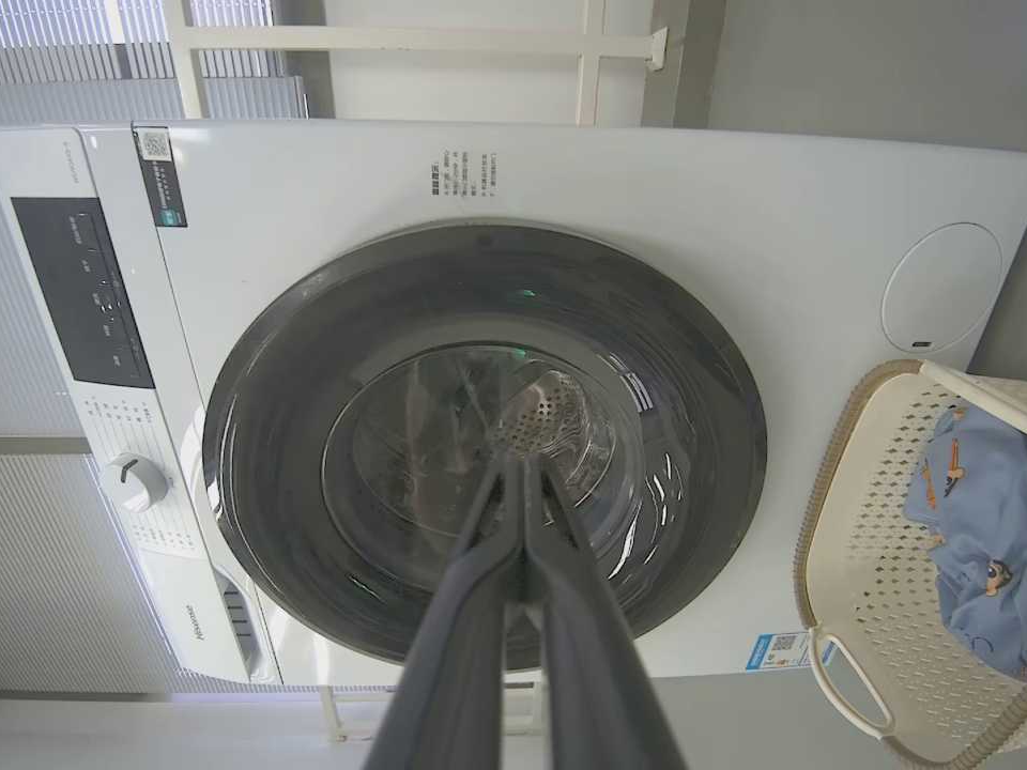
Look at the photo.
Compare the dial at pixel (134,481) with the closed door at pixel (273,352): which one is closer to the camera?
the closed door
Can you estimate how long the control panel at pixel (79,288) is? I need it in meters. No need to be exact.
0.15 meters
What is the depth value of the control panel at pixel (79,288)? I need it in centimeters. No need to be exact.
39 centimeters
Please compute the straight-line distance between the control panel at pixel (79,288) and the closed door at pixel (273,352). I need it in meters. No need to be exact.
0.16 meters
